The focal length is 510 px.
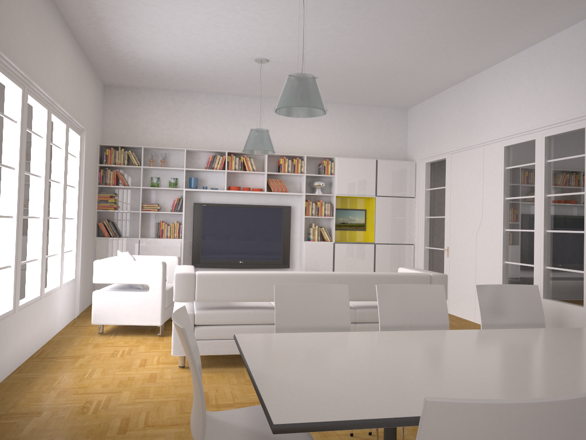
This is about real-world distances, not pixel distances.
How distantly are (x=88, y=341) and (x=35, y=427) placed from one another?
2.31 metres

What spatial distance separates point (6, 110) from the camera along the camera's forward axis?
404 cm

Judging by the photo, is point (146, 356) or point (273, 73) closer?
point (146, 356)

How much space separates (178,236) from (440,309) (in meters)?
5.70

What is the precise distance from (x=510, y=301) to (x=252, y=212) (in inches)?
223

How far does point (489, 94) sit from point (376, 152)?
2712mm

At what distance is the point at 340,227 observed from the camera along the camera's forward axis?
356 inches

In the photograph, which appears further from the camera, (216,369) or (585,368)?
(216,369)

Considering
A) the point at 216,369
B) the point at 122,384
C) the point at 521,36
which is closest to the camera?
the point at 122,384

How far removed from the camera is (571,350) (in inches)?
97.1

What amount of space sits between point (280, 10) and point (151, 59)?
2.49m

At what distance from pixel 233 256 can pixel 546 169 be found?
494 centimetres

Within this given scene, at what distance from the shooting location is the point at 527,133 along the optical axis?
239 inches

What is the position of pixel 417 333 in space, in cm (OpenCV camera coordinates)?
(68, 68, 277)

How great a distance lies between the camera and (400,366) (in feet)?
6.89

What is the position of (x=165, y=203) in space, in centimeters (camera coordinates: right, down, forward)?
(-211, -9, 843)

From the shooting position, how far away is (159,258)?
21.6ft

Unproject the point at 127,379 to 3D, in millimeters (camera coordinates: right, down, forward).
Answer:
(-1346, 1386, 4137)

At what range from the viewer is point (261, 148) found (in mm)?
6596

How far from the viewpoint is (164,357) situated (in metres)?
4.85

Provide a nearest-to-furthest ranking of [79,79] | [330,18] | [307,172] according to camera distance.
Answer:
[330,18] < [79,79] < [307,172]

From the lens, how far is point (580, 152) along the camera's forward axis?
5.32 metres

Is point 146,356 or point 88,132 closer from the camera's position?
point 146,356
